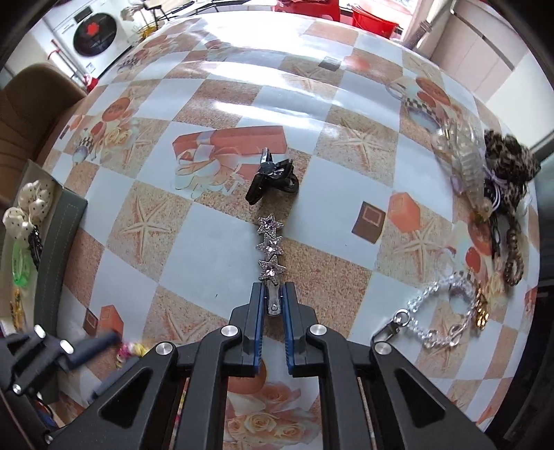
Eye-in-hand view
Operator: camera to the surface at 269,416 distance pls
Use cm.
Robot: Depth: 11.0 centimetres.
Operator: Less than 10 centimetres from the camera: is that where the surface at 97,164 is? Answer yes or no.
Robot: no
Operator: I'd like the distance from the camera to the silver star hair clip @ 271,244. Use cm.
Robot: It's roughly 13.4 centimetres from the lens.
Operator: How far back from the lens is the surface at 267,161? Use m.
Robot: Approximately 0.135 metres.
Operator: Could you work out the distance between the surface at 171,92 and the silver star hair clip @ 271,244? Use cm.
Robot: That's roughly 19.6 centimetres.
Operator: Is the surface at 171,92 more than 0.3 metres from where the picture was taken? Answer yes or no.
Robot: no
